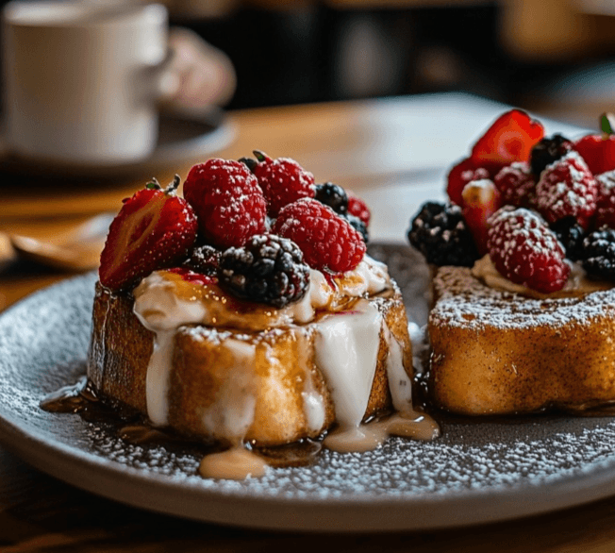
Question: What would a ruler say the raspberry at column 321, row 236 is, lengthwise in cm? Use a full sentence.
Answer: In real life, the raspberry at column 321, row 236 is about 2.4 cm long.

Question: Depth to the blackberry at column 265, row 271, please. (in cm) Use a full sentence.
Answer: Seen from the camera, the blackberry at column 265, row 271 lies at a depth of 34.6 cm.

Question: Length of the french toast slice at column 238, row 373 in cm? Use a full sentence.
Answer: The longest side of the french toast slice at column 238, row 373 is approximately 8.1 cm.

